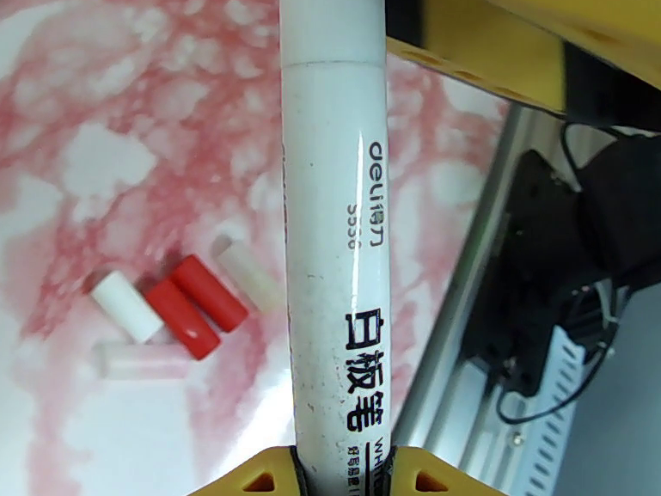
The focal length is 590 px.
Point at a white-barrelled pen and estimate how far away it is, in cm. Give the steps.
Location: (335, 262)
Opposite edges: (286, 242), (388, 241)
Span in pixels = √((388 - 286)² + (242 - 241)²) = 102 px
Physical span ≈ 1.4 cm
Distance from the camera = focal length × physical span / span in pixels = 590 × 1.4 / 102 = 8.1 cm
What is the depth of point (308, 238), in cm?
7.7
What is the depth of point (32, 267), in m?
0.222
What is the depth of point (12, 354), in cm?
20.2
